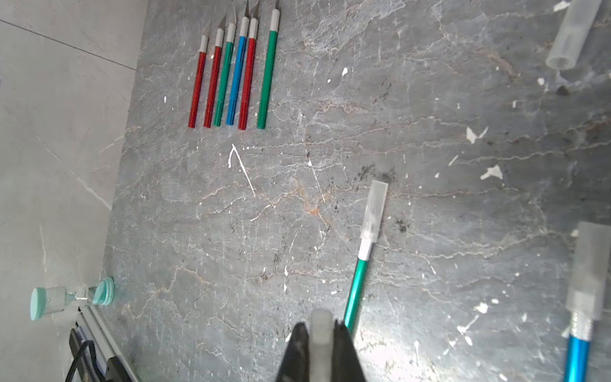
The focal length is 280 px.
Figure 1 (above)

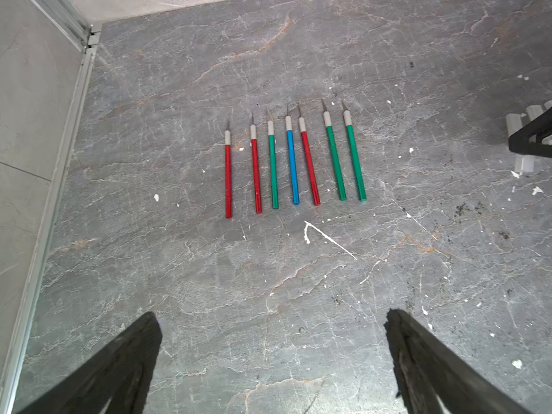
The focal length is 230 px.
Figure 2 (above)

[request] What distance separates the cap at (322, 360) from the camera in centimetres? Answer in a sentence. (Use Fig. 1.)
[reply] I'd estimate 8.4 cm.
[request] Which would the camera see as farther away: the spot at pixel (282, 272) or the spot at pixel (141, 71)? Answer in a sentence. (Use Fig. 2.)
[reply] The spot at pixel (141, 71) is the farther one.
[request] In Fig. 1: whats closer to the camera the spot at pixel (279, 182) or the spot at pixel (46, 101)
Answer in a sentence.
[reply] That would be the spot at pixel (279, 182).
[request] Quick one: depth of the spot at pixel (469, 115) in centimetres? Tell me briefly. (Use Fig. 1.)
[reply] Maybe 16.7 cm.
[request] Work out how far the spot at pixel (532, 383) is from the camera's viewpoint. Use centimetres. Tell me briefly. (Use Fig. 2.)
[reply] About 21.9 cm from the camera.
